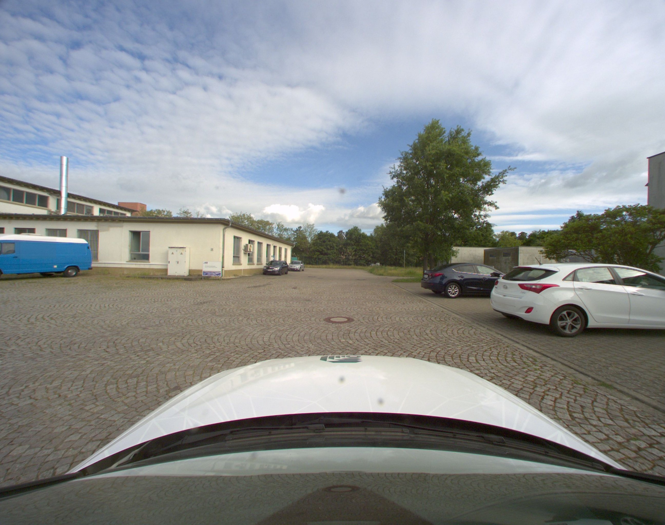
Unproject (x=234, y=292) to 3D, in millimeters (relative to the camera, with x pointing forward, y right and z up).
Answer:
(11207, -4645, -1402)

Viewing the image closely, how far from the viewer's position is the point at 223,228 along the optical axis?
18115mm

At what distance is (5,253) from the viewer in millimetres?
12809

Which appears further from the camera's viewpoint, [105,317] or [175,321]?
[105,317]

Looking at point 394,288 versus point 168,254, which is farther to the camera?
point 168,254

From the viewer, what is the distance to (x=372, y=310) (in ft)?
24.9

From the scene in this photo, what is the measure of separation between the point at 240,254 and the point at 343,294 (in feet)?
45.9

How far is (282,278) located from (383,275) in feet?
38.0

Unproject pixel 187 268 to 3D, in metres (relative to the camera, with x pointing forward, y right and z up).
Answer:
(17.93, -10.76, -0.55)

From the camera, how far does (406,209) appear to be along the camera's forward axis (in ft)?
58.2

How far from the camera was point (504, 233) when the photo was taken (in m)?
66.7

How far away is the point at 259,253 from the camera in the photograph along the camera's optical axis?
26.6 metres

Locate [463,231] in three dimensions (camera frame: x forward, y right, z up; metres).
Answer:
(16.84, 8.58, 1.96)

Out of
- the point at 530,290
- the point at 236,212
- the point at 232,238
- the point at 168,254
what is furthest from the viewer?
the point at 236,212

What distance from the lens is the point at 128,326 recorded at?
5.59 m

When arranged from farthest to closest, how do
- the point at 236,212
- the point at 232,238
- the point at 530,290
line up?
the point at 236,212 > the point at 232,238 > the point at 530,290

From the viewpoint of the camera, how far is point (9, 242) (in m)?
12.8

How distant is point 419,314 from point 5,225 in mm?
29897

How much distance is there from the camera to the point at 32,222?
1858 cm

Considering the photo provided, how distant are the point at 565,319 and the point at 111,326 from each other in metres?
9.65

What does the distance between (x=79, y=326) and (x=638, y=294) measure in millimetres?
11699

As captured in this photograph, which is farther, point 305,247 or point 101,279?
point 305,247

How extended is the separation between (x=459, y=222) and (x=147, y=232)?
22325 mm
